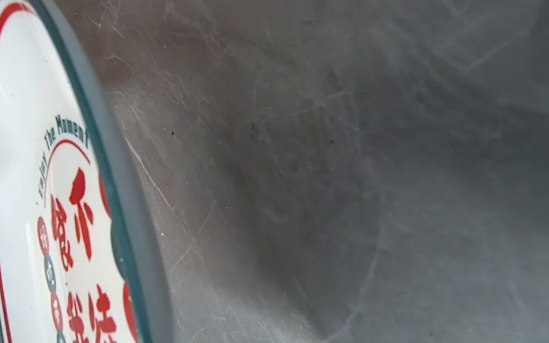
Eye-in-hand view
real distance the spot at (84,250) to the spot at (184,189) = 13.7 cm
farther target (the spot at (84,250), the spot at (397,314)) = the spot at (397,314)
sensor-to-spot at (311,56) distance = 20.1 cm
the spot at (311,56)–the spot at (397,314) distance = 11.0 cm
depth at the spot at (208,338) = 26.2 cm
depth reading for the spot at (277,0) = 21.1 cm
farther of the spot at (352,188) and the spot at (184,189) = the spot at (184,189)
